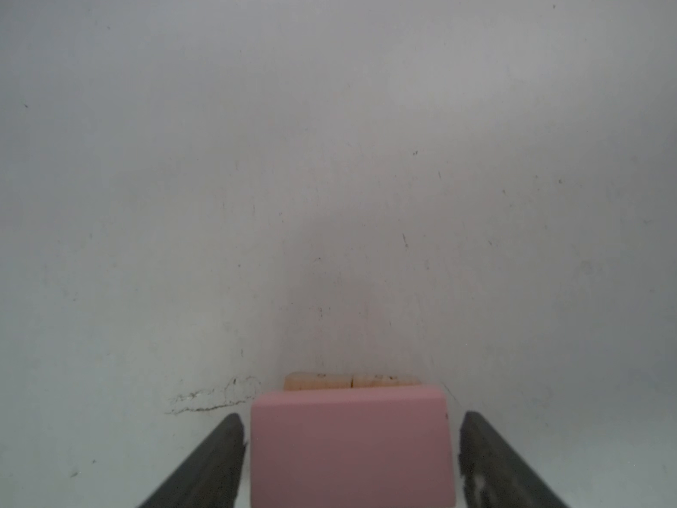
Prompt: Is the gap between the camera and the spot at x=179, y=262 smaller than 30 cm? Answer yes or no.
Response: yes

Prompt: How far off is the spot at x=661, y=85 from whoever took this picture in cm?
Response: 13.1 cm

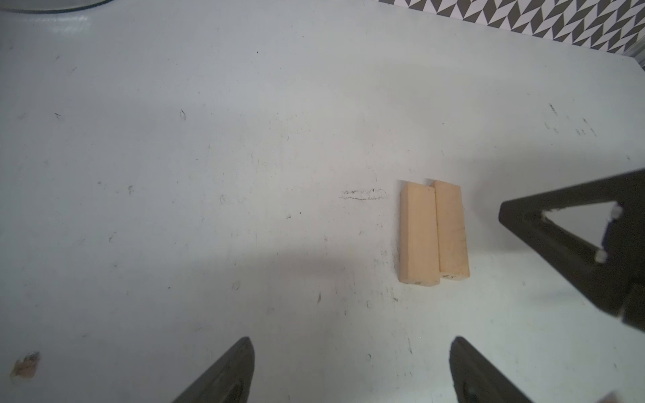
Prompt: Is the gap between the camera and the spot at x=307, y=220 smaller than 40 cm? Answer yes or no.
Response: yes

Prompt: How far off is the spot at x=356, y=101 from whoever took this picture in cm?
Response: 23.3 cm

